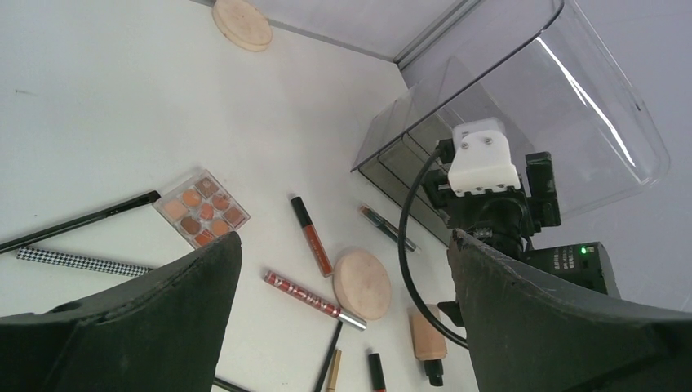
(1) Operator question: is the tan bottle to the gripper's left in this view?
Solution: No
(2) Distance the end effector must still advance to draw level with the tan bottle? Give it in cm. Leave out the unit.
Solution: 6.5
